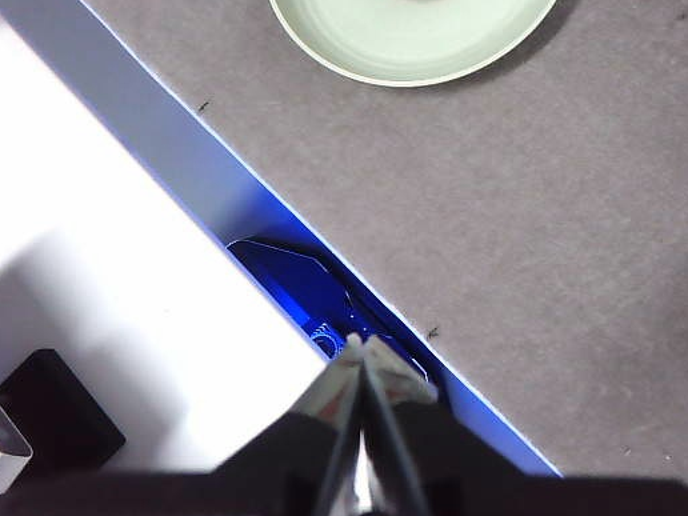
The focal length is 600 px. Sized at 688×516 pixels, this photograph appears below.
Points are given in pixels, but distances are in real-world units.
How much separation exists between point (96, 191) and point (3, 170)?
76 millimetres

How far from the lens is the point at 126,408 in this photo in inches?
15.75

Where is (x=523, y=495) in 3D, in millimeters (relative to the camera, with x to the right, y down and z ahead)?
(17, 22, 56)

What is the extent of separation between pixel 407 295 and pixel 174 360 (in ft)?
0.517

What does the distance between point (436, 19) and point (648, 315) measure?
229 millimetres

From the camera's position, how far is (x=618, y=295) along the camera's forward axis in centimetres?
35.4

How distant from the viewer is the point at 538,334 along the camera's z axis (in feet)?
1.181

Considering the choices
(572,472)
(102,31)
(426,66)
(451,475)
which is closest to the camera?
(451,475)

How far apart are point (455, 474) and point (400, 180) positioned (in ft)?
1.046

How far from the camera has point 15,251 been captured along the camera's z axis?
0.428m

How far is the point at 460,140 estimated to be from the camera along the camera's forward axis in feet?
1.258

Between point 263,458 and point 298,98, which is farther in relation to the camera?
point 298,98

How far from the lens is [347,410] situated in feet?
0.334

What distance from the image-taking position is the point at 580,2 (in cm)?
37.9

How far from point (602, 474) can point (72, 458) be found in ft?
1.060

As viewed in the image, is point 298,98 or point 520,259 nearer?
point 520,259

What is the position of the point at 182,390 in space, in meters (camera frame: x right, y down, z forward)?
(-0.104, 0.085, 0.394)

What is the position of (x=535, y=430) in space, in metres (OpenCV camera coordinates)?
(0.113, 0.101, 0.354)

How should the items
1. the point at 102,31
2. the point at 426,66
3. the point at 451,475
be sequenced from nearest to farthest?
the point at 451,475, the point at 426,66, the point at 102,31

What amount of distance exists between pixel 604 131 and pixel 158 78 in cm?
30.2

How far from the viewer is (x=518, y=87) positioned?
38.1cm

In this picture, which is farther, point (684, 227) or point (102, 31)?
point (102, 31)

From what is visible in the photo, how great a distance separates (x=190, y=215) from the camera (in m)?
0.411
